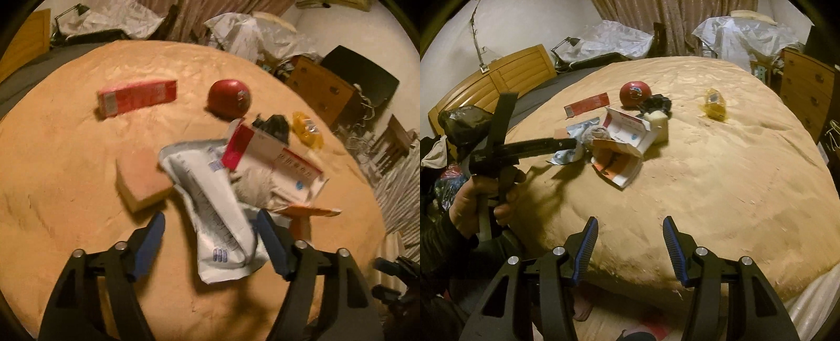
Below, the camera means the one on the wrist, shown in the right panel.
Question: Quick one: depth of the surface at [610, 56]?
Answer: around 53.8 in

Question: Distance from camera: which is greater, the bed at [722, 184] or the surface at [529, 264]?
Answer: the bed at [722, 184]

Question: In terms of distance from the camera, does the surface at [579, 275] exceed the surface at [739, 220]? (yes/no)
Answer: no

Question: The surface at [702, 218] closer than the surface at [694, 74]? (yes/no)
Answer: yes

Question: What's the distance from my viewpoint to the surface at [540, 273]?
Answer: around 2.3 in

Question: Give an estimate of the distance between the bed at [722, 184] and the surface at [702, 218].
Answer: around 2.2 in

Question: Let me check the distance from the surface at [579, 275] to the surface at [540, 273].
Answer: around 0.8 in

